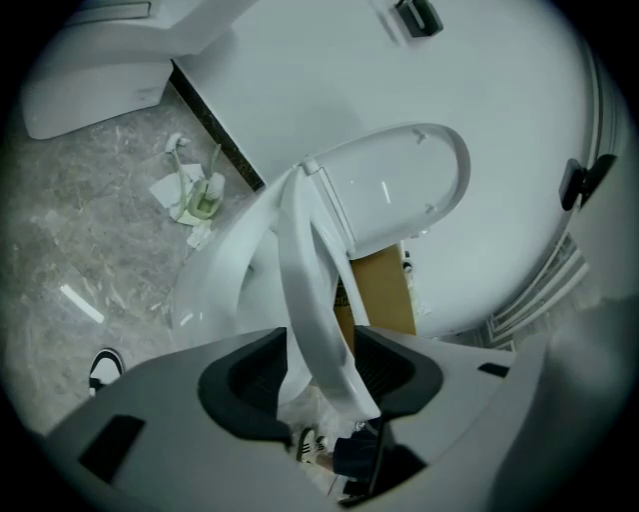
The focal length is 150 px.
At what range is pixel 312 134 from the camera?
1.845ft

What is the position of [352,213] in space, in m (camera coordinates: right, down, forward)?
(0.118, -0.146, 0.505)

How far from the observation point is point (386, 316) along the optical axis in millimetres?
417

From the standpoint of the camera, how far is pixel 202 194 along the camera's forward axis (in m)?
0.45

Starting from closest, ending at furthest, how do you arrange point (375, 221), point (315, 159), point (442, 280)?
point (315, 159), point (375, 221), point (442, 280)

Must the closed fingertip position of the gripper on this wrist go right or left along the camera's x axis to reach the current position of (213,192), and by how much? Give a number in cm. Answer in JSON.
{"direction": "left", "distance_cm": 39.7}

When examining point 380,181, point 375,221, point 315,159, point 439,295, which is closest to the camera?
point 315,159

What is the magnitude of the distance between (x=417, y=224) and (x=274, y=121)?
29.45 inches

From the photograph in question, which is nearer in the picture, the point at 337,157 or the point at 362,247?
the point at 337,157

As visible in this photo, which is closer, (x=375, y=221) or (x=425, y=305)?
(x=375, y=221)

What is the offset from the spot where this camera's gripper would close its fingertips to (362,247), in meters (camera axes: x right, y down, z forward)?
(0.162, -0.084, 0.455)

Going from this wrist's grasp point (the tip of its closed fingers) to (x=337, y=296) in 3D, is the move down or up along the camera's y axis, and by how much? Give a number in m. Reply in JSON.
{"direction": "down", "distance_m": 0.098}

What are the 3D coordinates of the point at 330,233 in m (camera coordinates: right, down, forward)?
(0.038, -0.068, 0.463)

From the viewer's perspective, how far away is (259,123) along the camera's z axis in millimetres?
535

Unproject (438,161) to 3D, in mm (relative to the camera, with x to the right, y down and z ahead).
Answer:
(391, -306, 366)

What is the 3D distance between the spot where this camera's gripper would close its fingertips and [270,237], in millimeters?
397

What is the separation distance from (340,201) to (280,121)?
0.49 metres

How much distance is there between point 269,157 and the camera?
66.0cm

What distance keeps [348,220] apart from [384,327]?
36.9cm

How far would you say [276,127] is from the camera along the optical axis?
54.9cm

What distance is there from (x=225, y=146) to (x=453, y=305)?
260.9 cm

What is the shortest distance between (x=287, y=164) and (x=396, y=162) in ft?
1.72

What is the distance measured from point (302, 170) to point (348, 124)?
40.3 cm

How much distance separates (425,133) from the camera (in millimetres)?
317

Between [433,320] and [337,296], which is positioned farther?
[433,320]

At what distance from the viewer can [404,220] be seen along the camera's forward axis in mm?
509

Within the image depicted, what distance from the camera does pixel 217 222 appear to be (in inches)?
22.54
